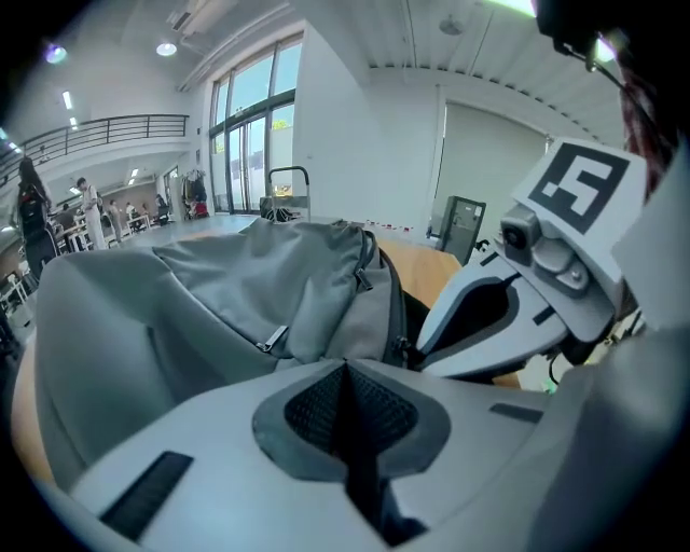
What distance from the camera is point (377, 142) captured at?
6.302 feet

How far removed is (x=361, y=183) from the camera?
2.280 meters

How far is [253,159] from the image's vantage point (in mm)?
2991

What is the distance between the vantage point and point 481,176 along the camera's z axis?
1720 millimetres

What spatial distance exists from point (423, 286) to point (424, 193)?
2.327m

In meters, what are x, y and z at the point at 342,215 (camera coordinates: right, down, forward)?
(-0.027, -1.054, 2.616)

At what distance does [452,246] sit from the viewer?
176.9cm

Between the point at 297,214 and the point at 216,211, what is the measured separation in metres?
3.636

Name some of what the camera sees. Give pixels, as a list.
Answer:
- bag [249,280]

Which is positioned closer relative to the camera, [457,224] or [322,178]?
[457,224]

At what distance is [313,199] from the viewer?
8.766 ft

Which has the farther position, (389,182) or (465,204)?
(389,182)

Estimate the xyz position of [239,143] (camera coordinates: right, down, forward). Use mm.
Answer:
(-2537, -3276, 2880)

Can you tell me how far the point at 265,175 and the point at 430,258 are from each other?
3.979 meters

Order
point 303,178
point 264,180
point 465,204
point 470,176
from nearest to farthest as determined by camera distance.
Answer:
point 465,204 < point 470,176 < point 303,178 < point 264,180

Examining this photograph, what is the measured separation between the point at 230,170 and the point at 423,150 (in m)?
4.528

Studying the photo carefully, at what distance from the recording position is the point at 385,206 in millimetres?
2309

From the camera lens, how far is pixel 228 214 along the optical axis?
3.943m
